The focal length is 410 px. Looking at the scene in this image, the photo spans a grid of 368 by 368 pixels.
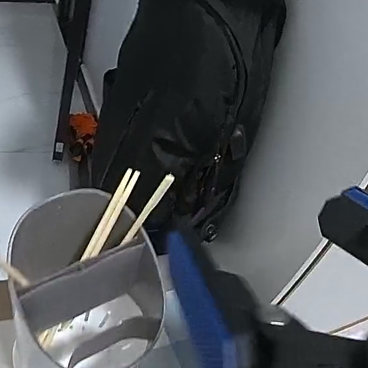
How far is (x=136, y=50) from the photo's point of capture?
53.9 centimetres

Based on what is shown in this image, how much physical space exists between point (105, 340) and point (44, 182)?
35.05 inches

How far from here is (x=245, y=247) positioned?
1.971ft

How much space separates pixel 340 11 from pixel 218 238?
0.40 metres

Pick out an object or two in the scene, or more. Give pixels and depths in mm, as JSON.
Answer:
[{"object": "metal utensil holder", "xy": [88, 303], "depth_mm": 310}, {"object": "black backpack", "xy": [189, 80], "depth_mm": 445}]

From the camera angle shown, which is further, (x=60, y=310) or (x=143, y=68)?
(x=143, y=68)

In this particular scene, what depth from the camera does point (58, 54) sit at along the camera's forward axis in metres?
1.70

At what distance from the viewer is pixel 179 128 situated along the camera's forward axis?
472mm

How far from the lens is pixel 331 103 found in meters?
0.43

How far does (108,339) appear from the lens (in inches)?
11.10

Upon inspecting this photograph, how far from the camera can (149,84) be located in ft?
1.70

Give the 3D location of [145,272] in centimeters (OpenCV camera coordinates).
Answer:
(-2.8, 6.9, 31.5)

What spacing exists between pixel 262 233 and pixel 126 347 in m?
0.32

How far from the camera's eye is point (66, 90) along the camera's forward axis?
3.373 feet

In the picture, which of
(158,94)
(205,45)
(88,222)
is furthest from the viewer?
(158,94)

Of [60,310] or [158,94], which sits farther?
[158,94]

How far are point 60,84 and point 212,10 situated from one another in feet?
3.98

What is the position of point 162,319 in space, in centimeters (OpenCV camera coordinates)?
(-1.2, 10.1, 29.8)
